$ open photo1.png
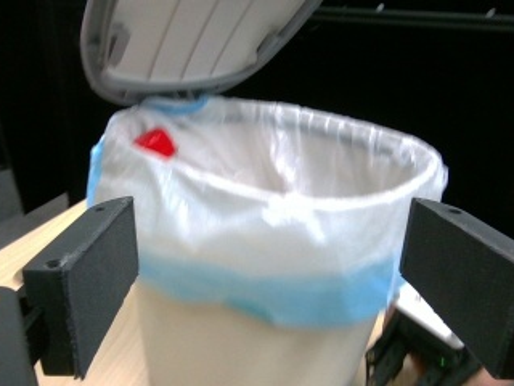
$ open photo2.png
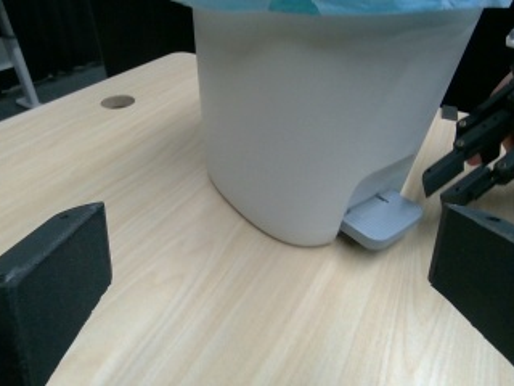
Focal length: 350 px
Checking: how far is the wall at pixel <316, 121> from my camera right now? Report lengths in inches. 8.9
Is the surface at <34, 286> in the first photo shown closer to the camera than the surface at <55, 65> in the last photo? yes
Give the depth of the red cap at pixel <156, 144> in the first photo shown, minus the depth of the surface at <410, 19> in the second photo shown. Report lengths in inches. 3.1
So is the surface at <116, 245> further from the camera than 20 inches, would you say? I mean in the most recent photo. no
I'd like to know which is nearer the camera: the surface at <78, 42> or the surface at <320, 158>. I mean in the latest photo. surface at <320, 158>
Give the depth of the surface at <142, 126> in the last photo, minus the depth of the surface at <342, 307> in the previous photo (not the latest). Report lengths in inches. 11.3
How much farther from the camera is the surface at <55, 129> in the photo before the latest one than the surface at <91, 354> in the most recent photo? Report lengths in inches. 49.6
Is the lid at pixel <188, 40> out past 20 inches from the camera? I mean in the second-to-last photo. no
